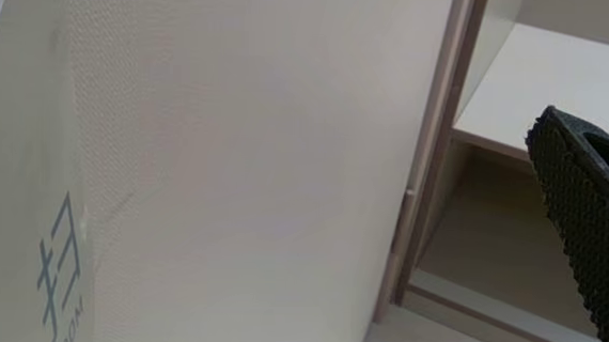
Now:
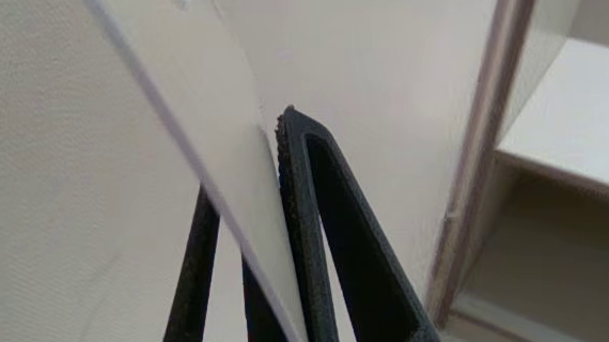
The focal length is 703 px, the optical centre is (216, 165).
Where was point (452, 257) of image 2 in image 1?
[409, 233]
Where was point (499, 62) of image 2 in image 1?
[457, 42]
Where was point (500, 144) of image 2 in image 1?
[456, 123]
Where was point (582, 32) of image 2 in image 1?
[529, 19]
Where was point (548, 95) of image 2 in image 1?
[499, 76]
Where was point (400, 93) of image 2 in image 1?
[375, 67]
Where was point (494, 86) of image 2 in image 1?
[452, 65]
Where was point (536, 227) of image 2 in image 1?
[486, 205]
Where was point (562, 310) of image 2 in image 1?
[511, 283]
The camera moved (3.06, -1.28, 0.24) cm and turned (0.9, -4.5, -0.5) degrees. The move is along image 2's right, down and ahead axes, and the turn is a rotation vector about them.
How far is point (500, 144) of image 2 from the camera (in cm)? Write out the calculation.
In image 1: (456, 123)
Lens distortion: small
Without the rotation = (456, 123) rotated by (-0.9, 4.5, 0.5) degrees = (520, 135)
Parallax in x = 520 − 500 = 20 px
Pixels from centre = 520 − 216 = 304 px
Depth = (focal length × move right − pixels from centre × move ahead) ÷ parallax = (703 × 3.06 − 304 × 0.24) ÷ 20 = (2151.18 − 72.96) ÷ 20 = 2078.22 ÷ 20 = 103.9 cm
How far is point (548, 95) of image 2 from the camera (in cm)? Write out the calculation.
In image 1: (499, 76)
Lens distortion: small
Without the rotation = (499, 76) rotated by (-0.9, 4.5, 0.5) degrees = (566, 87)
Parallax in x = 566 − 548 = 18 px
Pixels from centre = 566 − 216 = 350 px
Depth = (focal length × move right − pixels from centre × move ahead) ÷ parallax = (703 × 3.06 − 350 × 0.24) ÷ 18 = (2151.18 − 84) ÷ 18 = 2067.18 ÷ 18 = 114.8 cm
